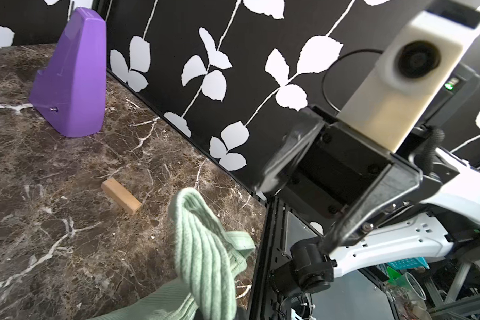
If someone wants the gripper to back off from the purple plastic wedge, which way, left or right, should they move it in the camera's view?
right
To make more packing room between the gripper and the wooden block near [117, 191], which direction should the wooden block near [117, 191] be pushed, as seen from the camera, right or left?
left
